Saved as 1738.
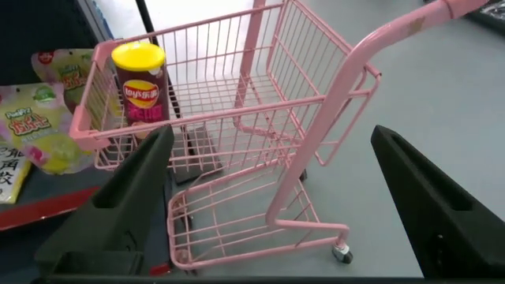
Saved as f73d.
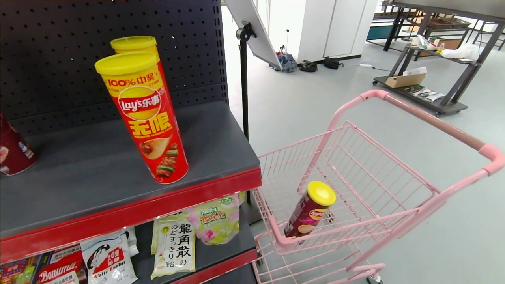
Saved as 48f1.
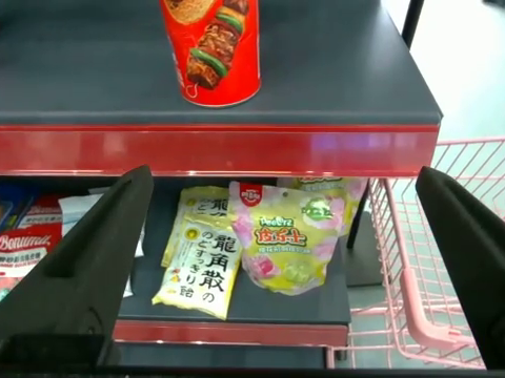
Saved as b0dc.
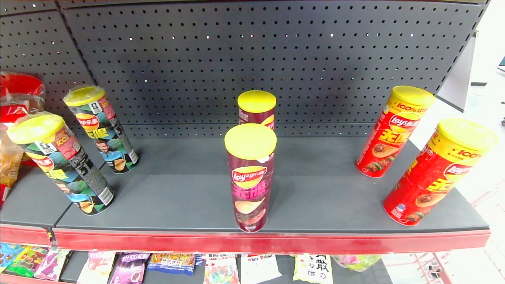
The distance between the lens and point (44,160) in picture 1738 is 56.9 cm.
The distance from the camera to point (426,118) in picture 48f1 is 24.4 cm.
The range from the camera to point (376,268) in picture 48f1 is 111.2 cm.
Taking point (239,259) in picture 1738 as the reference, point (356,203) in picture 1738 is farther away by 19.0 cm.
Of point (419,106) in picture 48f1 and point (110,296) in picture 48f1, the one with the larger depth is point (419,106) in picture 48f1.
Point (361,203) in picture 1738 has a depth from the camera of 109.3 cm.
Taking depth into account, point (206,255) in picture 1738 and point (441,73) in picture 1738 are 188.4 cm apart.
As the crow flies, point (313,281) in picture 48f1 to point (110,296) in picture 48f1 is 52.9 cm.
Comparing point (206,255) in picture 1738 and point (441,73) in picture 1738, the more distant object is point (441,73) in picture 1738.
